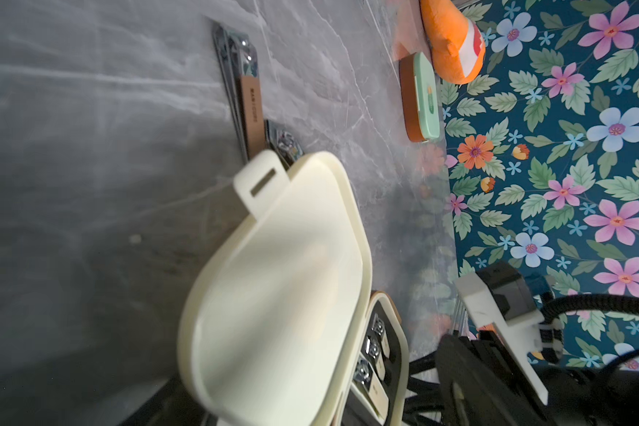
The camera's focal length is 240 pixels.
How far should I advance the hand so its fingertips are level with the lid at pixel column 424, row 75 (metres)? 0.316 m
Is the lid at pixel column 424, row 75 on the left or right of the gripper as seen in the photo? right
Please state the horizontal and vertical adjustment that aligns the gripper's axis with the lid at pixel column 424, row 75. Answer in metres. right by 0.119 m, then up by 0.090 m
